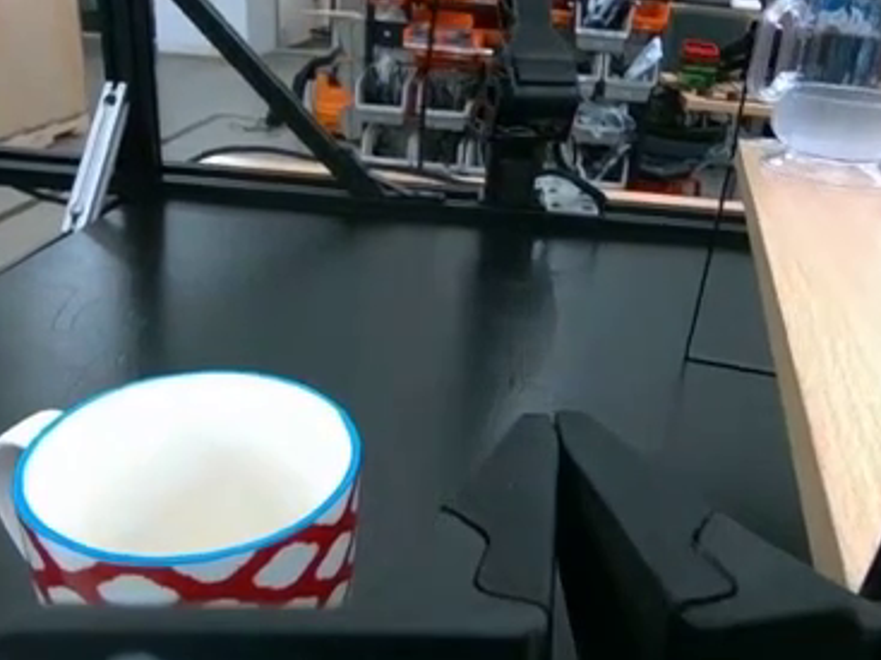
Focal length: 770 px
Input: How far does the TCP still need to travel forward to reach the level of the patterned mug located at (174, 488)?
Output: 97 mm
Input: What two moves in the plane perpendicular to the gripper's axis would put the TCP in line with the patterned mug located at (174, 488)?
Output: left by 99 mm and down by 72 mm
